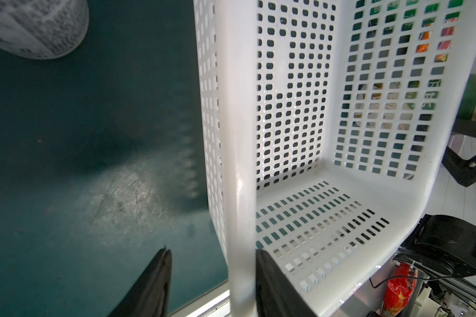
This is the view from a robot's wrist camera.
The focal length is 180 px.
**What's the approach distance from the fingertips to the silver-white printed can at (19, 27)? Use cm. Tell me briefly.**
Estimated 2.1 centimeters.

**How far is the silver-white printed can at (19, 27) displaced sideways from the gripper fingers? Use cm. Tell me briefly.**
7.4 centimeters to the left.

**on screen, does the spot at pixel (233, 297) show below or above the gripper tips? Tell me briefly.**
The spot at pixel (233, 297) appears below the gripper tips in the picture.

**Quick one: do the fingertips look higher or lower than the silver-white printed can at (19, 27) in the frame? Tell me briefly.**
The fingertips are lower in the frame.

